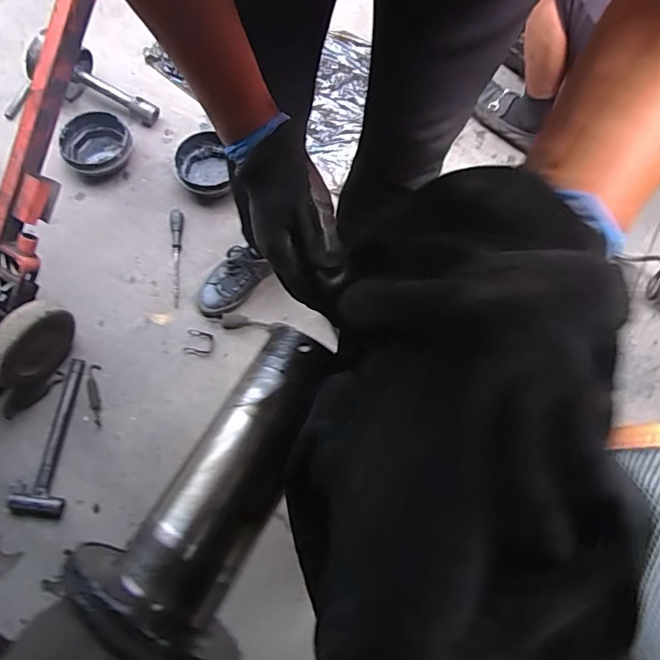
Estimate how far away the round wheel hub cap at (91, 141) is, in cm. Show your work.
Edge pixels: (58, 145), (132, 145)
Actual span across the view ≈ 17.6 cm
Apparent span = 132 - 58 = 74 px
Focal length ≈ 500 px
Depth = focal length * actual span / apparent span = 500 * 17.6 / 74 = 118.9 cm
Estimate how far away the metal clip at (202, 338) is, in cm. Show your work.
Edge pixels: (187, 333), (215, 339)
Actual span across the view ≈ 5.9 cm
Apparent span = sqrt((215 - 187)^2 + (339 - 333)^2) = 29 px
Depth = focal length * actual span / apparent span = 500 * 5.9 / 29 = 101.7 cm
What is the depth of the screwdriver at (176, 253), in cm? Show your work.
Edge pixels: (176, 208), (176, 308)
Actual span across the view ≈ 22.1 cm
Apparent span = 308 - 208 = 100 px
Depth = focal length * actual span / apparent span = 500 * 22.1 / 100 = 110.5 cm
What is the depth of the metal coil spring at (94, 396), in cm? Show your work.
Edge pixels: (94, 364), (96, 426)
Actual span across the view ≈ 12.4 cm
Apparent span = sqrt((96 - 94)^2 + (426 - 364)^2) = 62 px
Depth = focal length * actual span / apparent span = 500 * 12.4 / 62 = 100.0 cm
